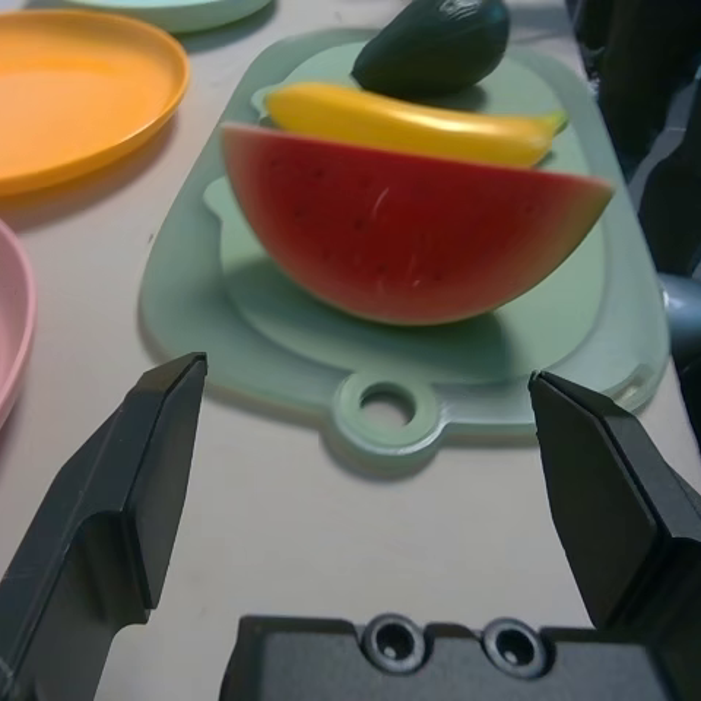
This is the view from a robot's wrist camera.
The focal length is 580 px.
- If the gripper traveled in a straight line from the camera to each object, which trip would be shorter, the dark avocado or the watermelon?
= the watermelon
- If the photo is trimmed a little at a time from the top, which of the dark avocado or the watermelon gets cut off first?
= the dark avocado
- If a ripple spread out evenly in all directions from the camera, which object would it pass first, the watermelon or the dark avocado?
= the watermelon
